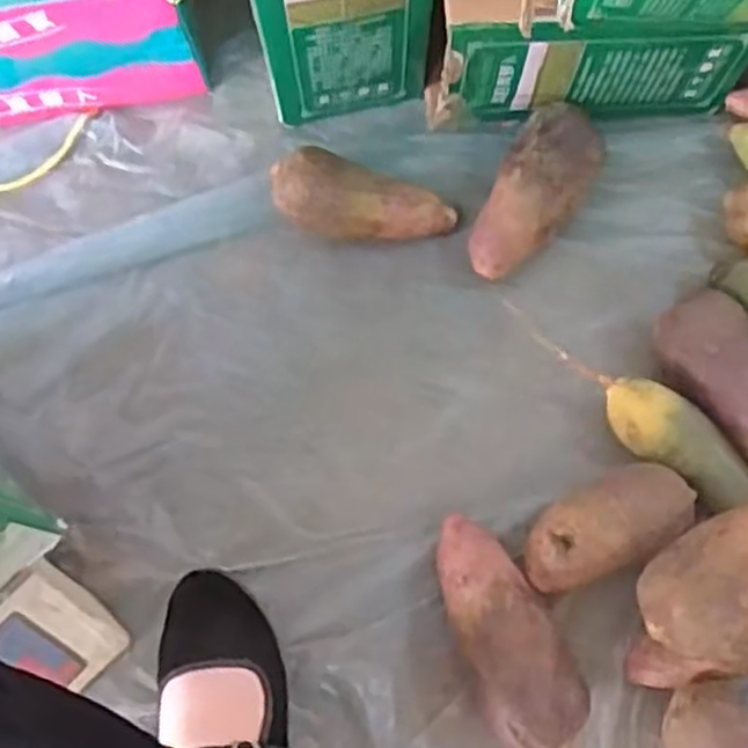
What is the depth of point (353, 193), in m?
0.70
